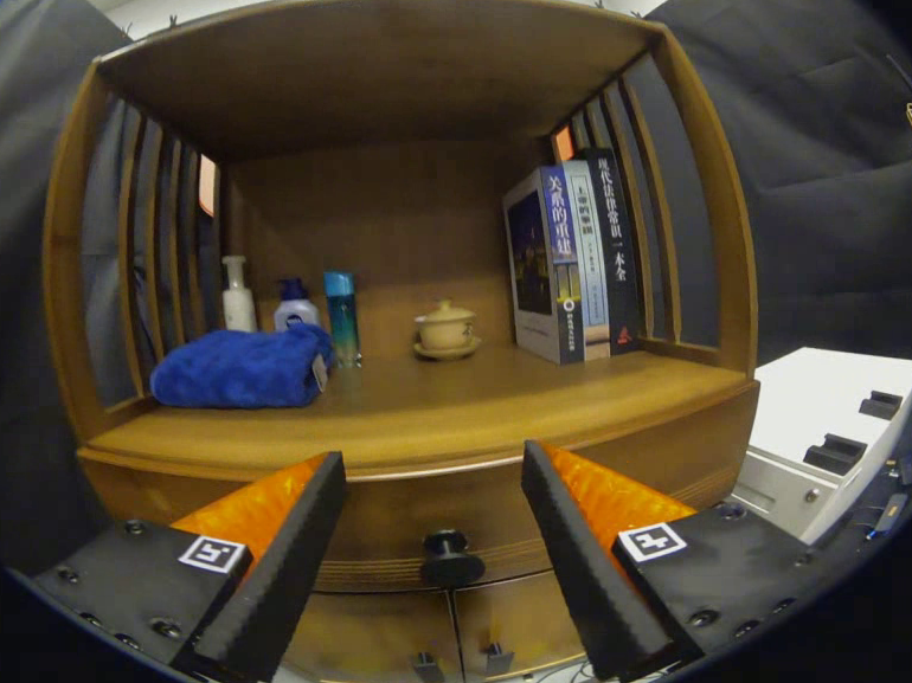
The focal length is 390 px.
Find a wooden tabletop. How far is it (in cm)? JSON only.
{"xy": [430, 406], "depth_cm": 32.0}
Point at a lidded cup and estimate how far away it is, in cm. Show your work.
Position in the image: (445, 329)
Opposite edges: (415, 330), (474, 330)
Size in the image = 474 - 415 = 59 px
Real size ≈ 7.9 cm
Distance from the camera = focal length × real size / size in the image = 390 × 7.9 / 59 = 52.2 cm
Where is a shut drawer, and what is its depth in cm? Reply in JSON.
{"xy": [418, 520], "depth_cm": 20.0}
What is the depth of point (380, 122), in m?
0.525
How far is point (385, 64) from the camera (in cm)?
36.6
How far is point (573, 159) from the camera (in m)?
0.410
